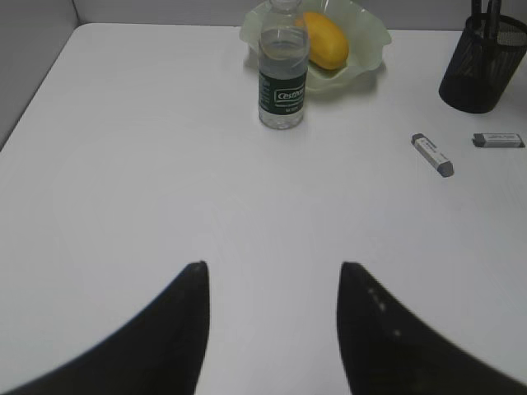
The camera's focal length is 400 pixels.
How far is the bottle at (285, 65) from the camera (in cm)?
46.5
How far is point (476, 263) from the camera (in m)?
0.396
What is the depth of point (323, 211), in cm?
43.3
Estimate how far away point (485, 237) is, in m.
0.416
